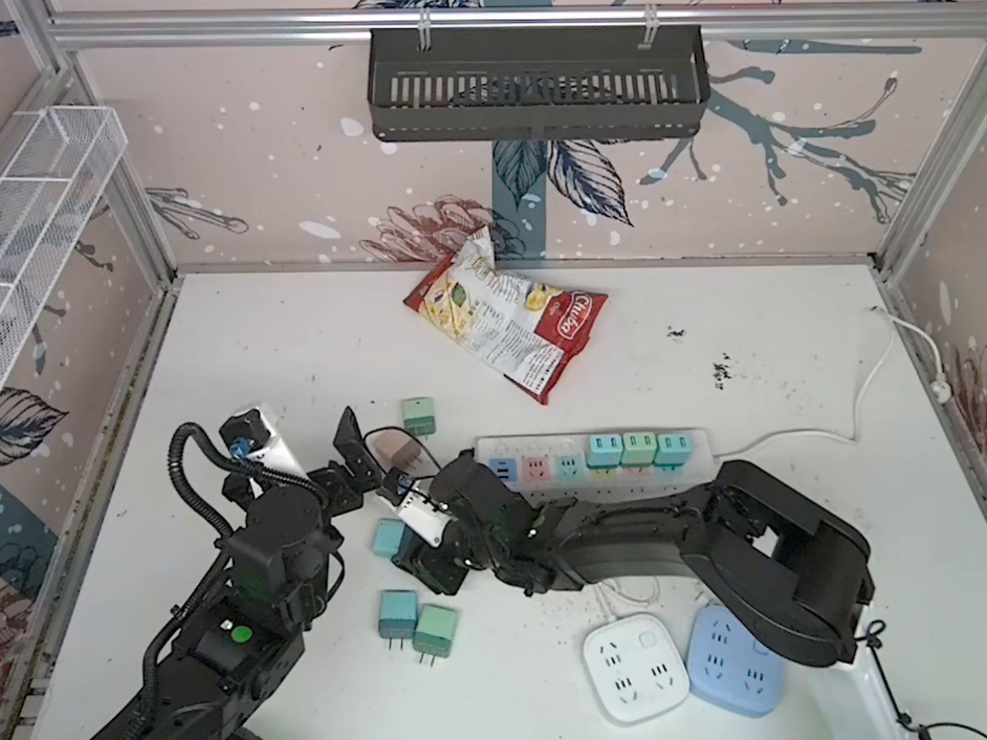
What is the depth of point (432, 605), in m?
0.87
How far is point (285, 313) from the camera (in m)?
1.18
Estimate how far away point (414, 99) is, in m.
0.95
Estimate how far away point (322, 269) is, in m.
1.26
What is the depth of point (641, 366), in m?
1.11
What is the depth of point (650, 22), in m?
0.91
